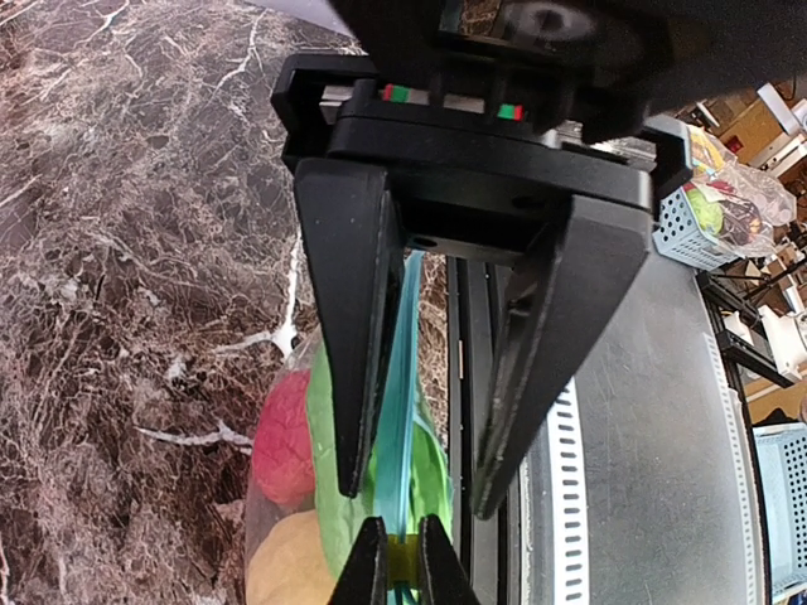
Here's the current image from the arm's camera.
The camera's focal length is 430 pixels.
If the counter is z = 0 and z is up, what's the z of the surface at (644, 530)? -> 0 inches
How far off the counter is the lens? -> 9 inches
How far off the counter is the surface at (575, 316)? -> 7 inches
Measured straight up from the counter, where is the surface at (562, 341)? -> 7 inches
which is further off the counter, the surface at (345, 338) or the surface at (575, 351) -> the surface at (575, 351)
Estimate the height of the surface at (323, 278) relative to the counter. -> 6 inches
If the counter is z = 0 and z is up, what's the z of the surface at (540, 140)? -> 8 inches
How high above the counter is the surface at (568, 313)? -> 7 inches
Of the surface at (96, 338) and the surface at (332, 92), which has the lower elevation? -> the surface at (96, 338)
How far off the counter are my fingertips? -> 5 inches
